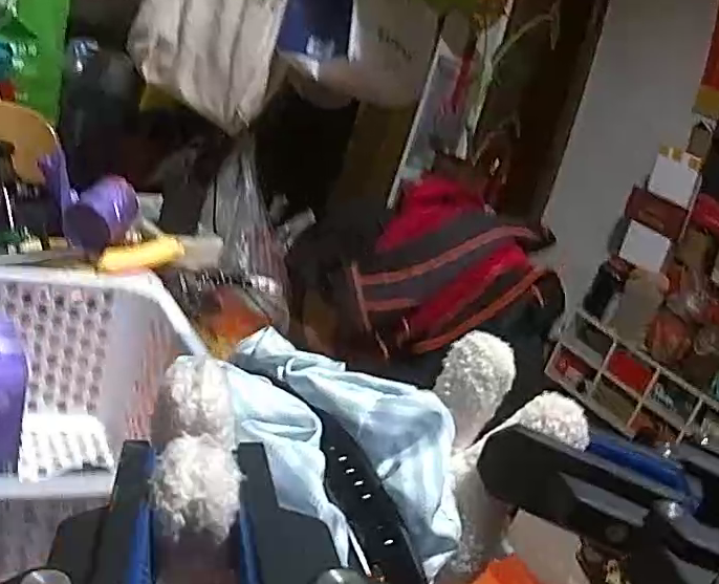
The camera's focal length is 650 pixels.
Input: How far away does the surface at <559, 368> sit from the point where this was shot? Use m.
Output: about 2.979 metres
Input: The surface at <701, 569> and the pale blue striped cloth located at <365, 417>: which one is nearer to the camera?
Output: the surface at <701, 569>
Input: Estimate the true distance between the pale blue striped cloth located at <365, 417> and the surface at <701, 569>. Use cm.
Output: about 9.1 centimetres
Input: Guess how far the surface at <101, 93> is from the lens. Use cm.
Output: about 114.9 centimetres
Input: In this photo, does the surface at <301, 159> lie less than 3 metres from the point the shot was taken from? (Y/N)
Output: Y
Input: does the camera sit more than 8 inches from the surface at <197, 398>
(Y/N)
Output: N
